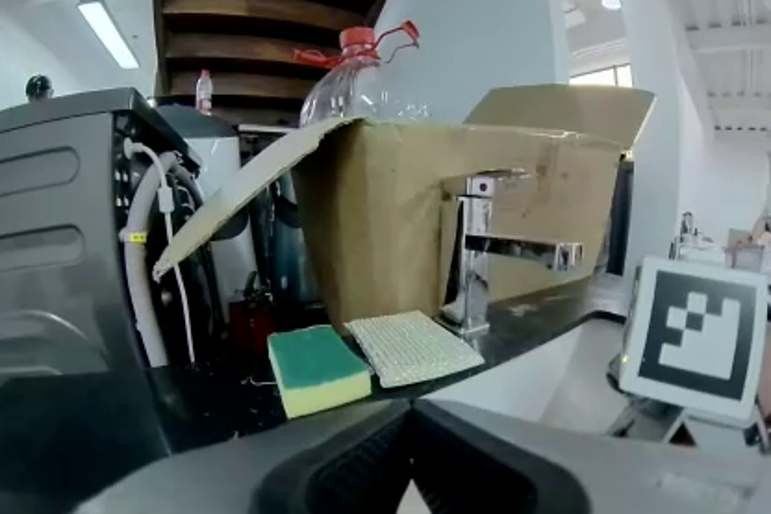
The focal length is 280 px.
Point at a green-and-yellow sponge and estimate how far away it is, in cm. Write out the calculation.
Location: (317, 368)
Opposite edges: (275, 378), (358, 356)
Apparent size = sqrt((358 - 275)**2 + (378 - 356)**2) = 86 px
True size ~ 6.1 cm
Depth = focal length * true size / apparent size = 280 * 6.1 / 86 = 19.9 cm
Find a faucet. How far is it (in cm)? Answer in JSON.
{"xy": [473, 268], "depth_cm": 28.8}
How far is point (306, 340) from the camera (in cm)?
23.0
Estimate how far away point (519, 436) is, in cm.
7.0
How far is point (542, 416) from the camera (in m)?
0.309
